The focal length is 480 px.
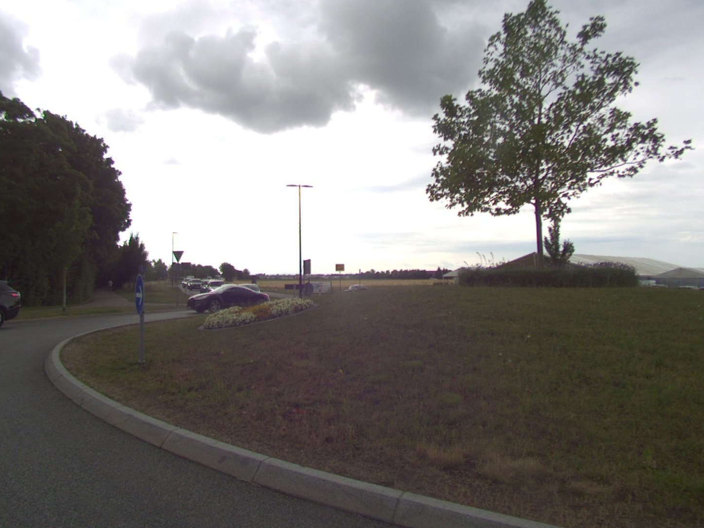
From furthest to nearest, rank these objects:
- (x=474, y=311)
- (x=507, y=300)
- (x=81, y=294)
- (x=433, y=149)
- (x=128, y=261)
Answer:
(x=128, y=261) > (x=81, y=294) > (x=433, y=149) > (x=507, y=300) > (x=474, y=311)

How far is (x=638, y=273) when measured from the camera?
40.7 ft

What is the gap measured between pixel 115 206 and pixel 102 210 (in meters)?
2.34

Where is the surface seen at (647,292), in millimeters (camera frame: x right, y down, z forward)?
(5345, 509, 9404)

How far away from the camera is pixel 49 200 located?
1062 inches

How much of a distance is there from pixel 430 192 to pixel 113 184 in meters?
34.8

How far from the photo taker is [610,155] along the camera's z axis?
38.5 feet

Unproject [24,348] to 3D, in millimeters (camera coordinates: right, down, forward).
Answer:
(-6220, 1573, 8633)

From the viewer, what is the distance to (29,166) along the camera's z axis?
28734mm

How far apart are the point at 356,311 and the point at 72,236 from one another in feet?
63.0

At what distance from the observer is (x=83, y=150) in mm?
35511

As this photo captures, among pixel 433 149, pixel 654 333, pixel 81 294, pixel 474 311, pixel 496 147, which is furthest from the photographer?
pixel 81 294

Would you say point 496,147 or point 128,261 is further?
point 128,261

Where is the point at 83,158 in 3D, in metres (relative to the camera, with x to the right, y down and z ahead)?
(-20.35, -7.77, 34.70)

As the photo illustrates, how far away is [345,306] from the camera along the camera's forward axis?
9537mm

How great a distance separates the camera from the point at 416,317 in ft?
25.8

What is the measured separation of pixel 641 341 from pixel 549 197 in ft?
23.1

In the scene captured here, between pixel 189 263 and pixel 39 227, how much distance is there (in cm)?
1449

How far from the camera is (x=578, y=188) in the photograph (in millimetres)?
13958

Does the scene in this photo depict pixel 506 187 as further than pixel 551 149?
Yes

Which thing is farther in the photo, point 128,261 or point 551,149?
point 128,261

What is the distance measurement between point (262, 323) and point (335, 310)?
1.46 metres

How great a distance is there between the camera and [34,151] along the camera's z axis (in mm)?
26156
